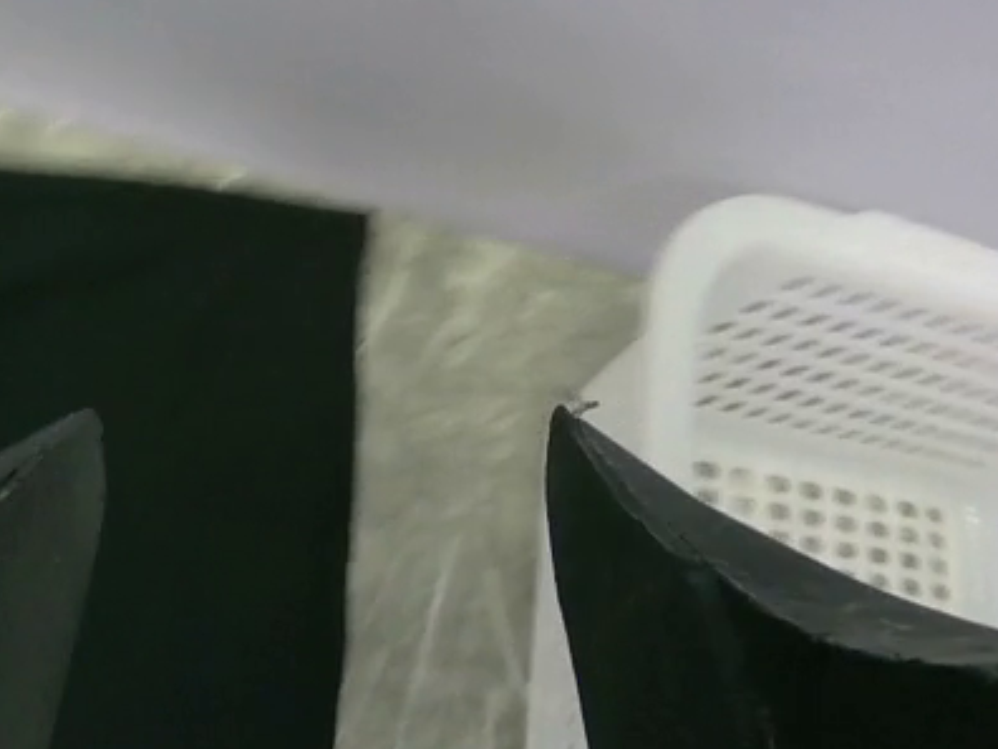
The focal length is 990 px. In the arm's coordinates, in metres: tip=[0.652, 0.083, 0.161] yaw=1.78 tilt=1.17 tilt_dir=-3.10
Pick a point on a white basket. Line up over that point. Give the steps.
White basket: pixel (903, 397)
Spot straight below the gripper: (157, 500)
Offset right in the picture ~ 0.229 m
Offset up in the picture ~ 0.036 m
Picture right, in the arm's axes = (cos(yaw), sin(yaw)) = (cos(1.78), sin(1.78)) = (-0.208, 0.978)
Picture up, in the arm's axes = (-sin(yaw), cos(yaw)) = (-0.978, -0.208)
Move = offset right * picture right + offset up * picture up = 0.229 * (-0.208, 0.978) + 0.036 * (-0.978, -0.208) = (-0.083, 0.216) m
New position = tip + move = (0.652, 0.083) + (-0.083, 0.216) = (0.569, 0.299) m
Length of the move = sqrt((-0.083)**2 + 0.216**2) = 0.231 m
Lined up before the move (within 0.02 m)? 0.231 >= 0.02, so no
